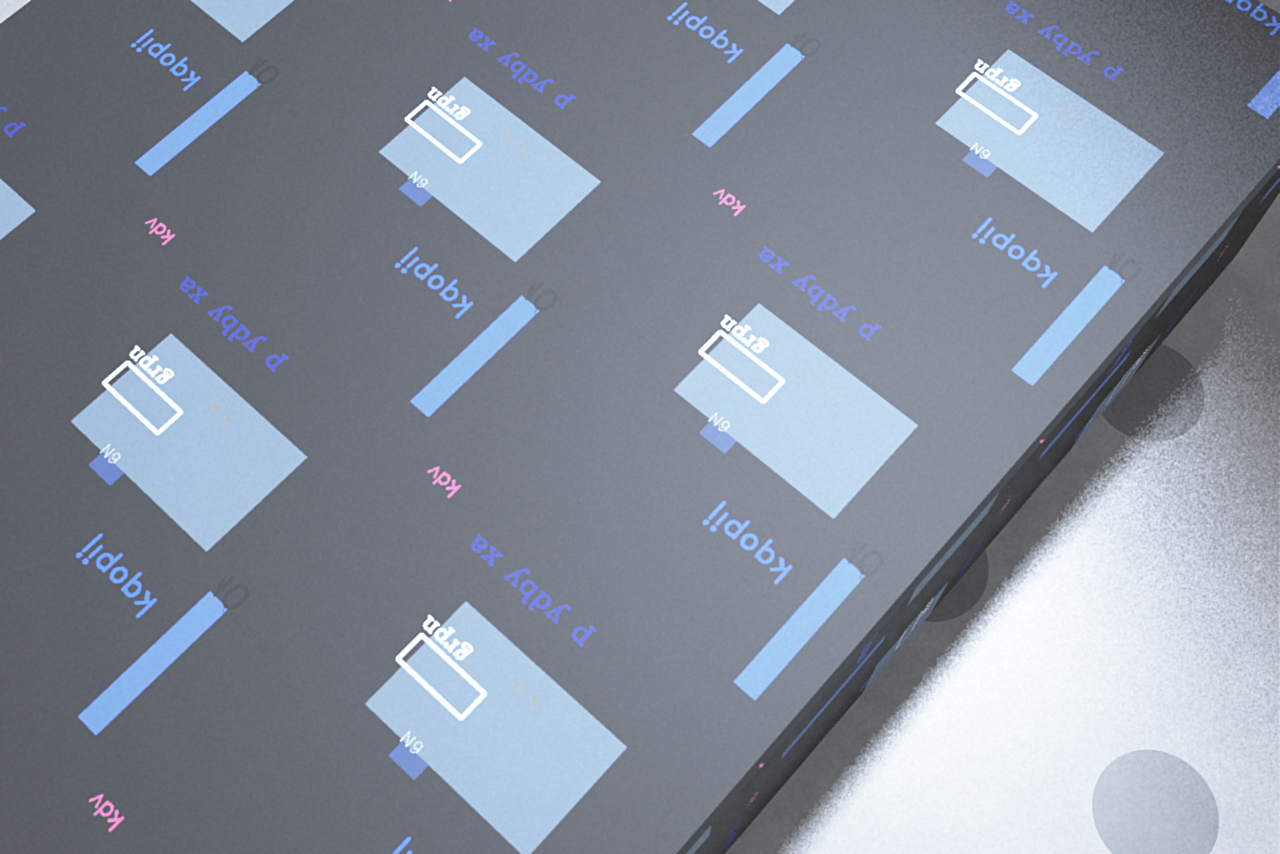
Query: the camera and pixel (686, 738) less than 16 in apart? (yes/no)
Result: Yes
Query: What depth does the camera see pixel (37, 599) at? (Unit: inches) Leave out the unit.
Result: 7
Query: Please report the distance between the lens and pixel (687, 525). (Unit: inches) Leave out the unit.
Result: 7
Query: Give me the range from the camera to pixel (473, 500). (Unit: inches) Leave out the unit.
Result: 8
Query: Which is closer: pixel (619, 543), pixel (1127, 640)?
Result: pixel (619, 543)
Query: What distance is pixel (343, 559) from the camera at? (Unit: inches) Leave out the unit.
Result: 7
